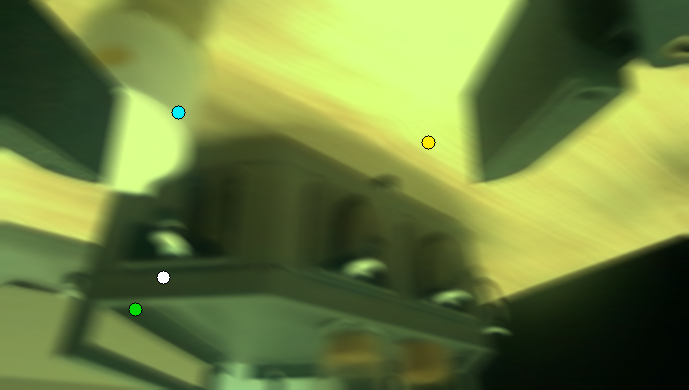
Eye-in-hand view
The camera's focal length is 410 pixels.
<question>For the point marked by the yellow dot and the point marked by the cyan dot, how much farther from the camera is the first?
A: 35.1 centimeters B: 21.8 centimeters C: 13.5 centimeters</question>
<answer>B</answer>
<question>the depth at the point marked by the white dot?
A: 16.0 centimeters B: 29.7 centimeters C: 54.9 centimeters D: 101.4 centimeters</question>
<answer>B</answer>
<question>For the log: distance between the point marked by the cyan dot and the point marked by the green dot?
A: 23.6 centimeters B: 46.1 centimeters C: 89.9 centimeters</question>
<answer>A</answer>
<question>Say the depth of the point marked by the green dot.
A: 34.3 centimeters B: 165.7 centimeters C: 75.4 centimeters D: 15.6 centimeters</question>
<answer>A</answer>
